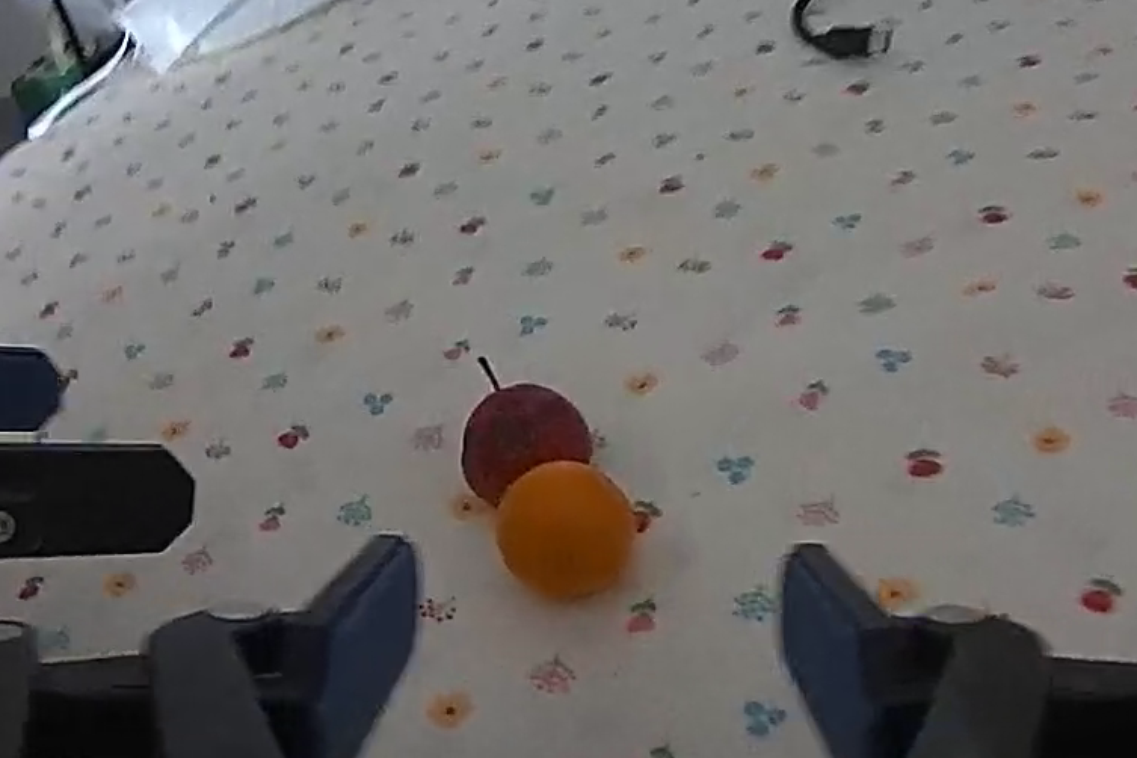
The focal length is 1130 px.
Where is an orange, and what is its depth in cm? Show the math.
Pixel: (568, 526)
Endpoints: (515, 480), (616, 581)
Apparent span = √((616 − 515)² + (581 − 480)²) = 143 px
Physical span ≈ 2.5 cm
Depth = focal length × physical span ÷ apparent span = 1130 × 2.5 ÷ 143 = 19.8 cm
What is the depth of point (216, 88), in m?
0.446
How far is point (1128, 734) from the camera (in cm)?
7.9
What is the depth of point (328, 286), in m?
0.305
